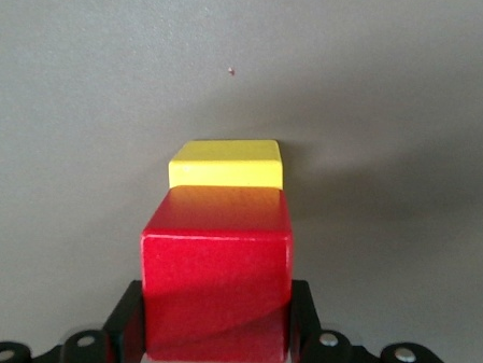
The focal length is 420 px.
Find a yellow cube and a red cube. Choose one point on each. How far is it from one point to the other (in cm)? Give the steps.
Yellow cube: at (225, 164), depth ≈ 18.7 cm
Red cube: at (216, 285), depth ≈ 14.0 cm
Gap across the image ≈ 3.9 cm
Depth gap = 18.7 − 14.0 = 4.7 cm
Straight-line distance = √(gap across the image² + depth gap²) = √(3.9² + 4.7²) = 6.1 cm
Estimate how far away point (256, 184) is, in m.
0.187
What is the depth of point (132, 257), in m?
0.245
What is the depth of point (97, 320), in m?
0.254
